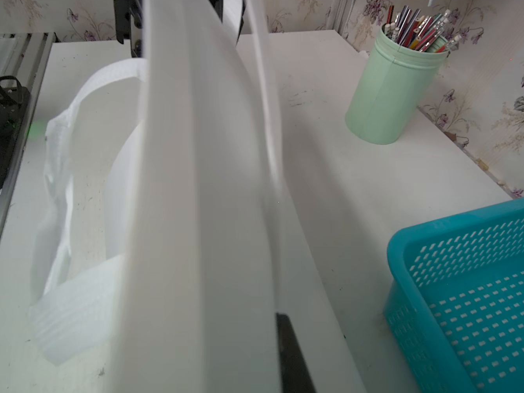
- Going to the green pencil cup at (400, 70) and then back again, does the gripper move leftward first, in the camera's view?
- No
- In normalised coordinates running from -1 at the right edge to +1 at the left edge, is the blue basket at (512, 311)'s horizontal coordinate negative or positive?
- Negative
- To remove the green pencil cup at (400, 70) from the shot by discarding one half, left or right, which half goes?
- Right
